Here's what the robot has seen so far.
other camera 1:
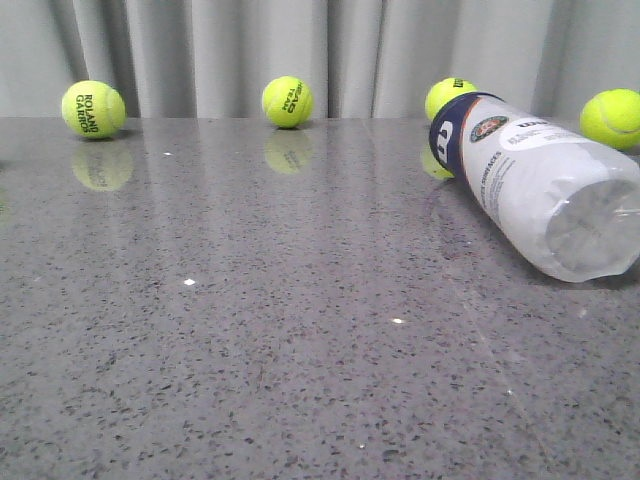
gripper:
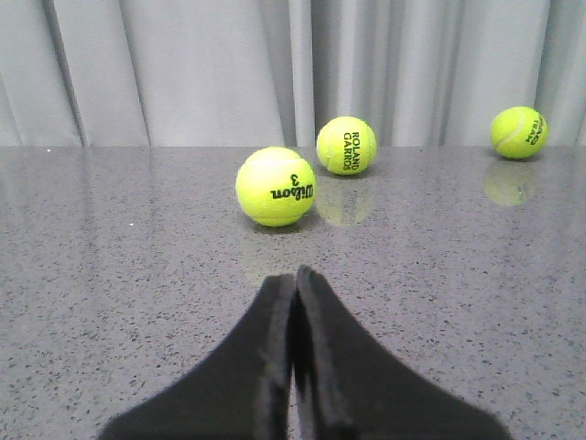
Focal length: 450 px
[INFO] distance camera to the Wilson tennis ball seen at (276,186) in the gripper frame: 355 millimeters
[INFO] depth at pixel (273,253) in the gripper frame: 347 millimeters
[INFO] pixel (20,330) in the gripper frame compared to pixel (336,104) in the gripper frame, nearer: pixel (20,330) in the gripper frame
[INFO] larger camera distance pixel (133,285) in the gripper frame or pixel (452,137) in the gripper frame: pixel (452,137) in the gripper frame
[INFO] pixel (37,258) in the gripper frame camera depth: 347 millimeters
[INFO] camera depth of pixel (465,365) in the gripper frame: 231 millimeters
